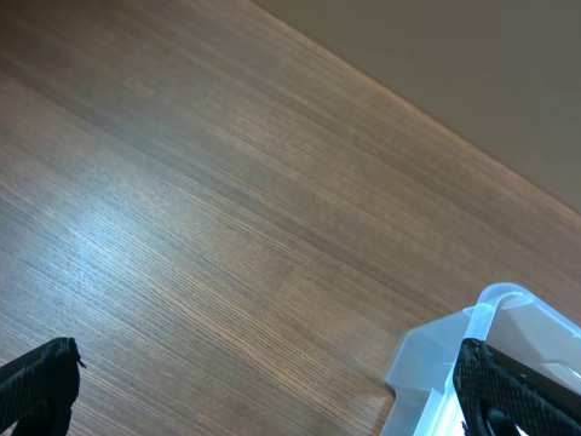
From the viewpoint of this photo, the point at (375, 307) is 406 millimetres away.
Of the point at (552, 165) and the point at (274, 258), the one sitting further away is the point at (552, 165).
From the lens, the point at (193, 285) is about 368 millimetres away.
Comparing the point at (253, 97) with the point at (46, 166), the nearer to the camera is the point at (46, 166).
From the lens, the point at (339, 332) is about 388 millimetres away.
